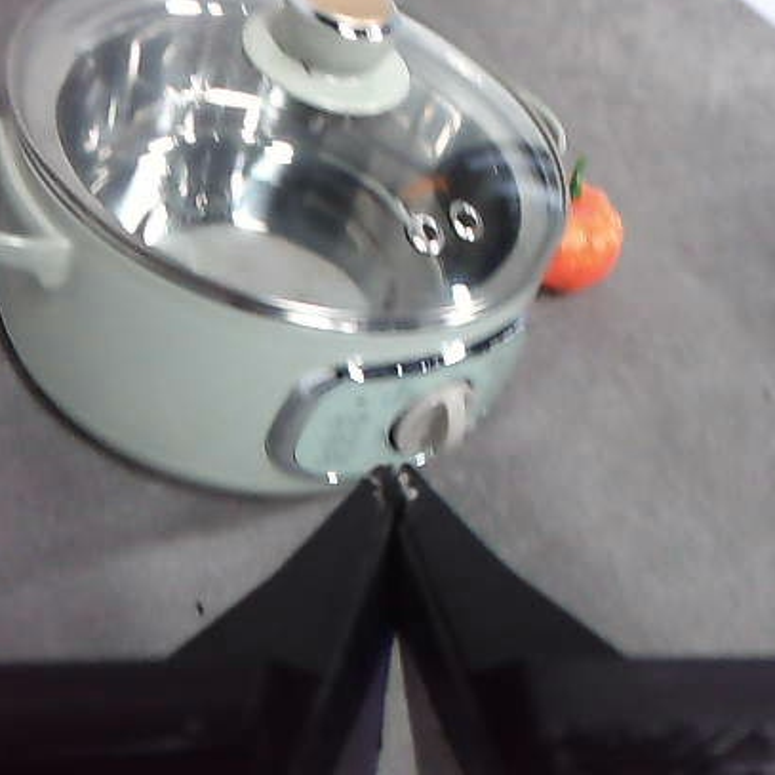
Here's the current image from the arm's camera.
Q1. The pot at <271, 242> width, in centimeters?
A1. 24.4 centimeters

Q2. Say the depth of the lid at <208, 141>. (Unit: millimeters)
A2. 454 millimeters

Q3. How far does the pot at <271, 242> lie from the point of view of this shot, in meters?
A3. 0.498 meters

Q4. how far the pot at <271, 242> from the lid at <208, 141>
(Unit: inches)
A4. 2.8 inches

